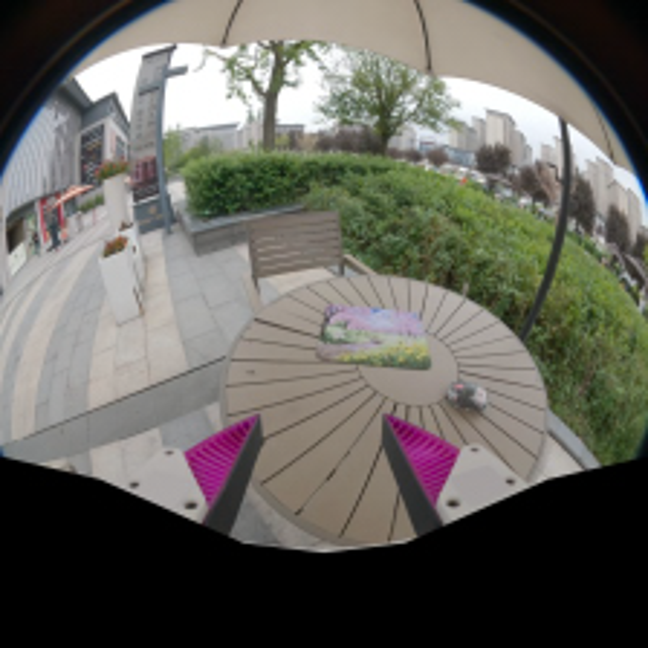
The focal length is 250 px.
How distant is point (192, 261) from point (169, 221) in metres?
1.797

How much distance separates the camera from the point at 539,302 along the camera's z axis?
824 millimetres

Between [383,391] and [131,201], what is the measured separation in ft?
17.573

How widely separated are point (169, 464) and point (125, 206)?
17.892 feet

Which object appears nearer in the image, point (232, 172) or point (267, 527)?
point (267, 527)

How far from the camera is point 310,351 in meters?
0.587

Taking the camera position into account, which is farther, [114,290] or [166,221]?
[166,221]

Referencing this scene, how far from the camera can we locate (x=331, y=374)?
1.757 feet

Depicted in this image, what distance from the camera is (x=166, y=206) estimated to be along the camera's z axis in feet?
11.612

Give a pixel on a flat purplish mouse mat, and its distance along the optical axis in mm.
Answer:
[371,325], 672 mm

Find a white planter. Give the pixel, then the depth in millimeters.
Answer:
(122, 276), 1655 millimeters

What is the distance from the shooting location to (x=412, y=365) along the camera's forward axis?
1.831ft

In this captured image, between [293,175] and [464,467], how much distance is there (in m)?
4.007

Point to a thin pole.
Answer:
(562, 232)

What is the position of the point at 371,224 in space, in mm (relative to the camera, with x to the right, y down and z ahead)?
(519, -1085, 2604)

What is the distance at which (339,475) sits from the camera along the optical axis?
0.358 m

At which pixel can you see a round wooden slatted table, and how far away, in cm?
[290,391], 49.3 cm

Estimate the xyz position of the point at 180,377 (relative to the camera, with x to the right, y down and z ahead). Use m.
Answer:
(-0.955, 0.362, 1.464)

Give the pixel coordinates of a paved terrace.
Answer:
(88,334)

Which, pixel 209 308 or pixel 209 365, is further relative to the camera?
pixel 209 308

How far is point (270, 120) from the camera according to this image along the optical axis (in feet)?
12.086

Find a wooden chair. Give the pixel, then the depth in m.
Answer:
(296,250), 1.259 m

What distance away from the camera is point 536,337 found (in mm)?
1302
